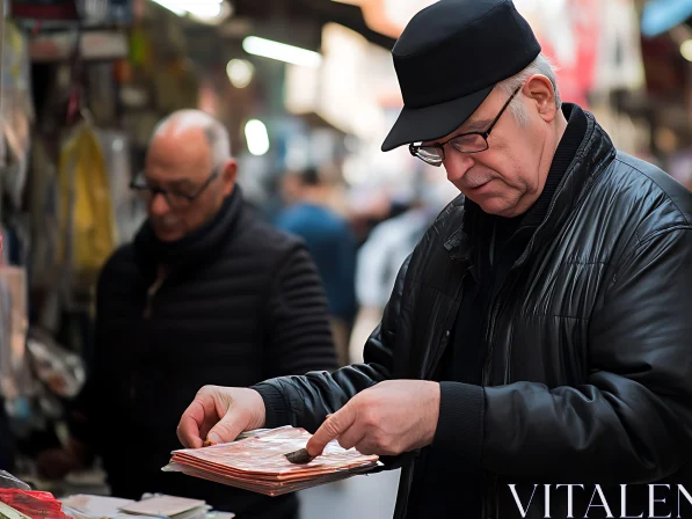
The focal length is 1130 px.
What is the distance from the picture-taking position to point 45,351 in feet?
18.5

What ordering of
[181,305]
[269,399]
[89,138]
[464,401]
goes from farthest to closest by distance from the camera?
[89,138] → [181,305] → [269,399] → [464,401]

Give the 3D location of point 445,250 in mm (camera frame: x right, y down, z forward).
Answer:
(251, -22, 2834)

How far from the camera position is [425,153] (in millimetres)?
2721

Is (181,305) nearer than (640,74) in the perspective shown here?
Yes

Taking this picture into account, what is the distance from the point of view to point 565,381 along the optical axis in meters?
2.43

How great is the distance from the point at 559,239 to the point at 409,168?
781 inches

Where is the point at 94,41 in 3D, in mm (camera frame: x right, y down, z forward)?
(-1241, -1078, 5563)

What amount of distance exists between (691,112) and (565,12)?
458 cm

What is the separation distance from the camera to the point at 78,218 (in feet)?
17.9

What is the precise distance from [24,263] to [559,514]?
3.63 meters

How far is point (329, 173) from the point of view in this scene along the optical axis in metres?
11.7

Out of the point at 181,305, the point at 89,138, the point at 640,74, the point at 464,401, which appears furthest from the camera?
the point at 640,74

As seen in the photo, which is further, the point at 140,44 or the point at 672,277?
the point at 140,44

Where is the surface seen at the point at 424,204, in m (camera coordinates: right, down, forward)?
(1.21, -0.85, 17.34)

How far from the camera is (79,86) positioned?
18.7 ft

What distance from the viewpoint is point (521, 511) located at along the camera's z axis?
2.39m

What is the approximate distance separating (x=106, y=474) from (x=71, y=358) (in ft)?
4.55

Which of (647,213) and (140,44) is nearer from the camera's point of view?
(647,213)

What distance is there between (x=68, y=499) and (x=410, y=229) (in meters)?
8.31

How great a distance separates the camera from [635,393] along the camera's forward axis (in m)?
2.24

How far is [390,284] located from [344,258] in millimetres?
2006

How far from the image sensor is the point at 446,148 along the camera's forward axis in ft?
8.31
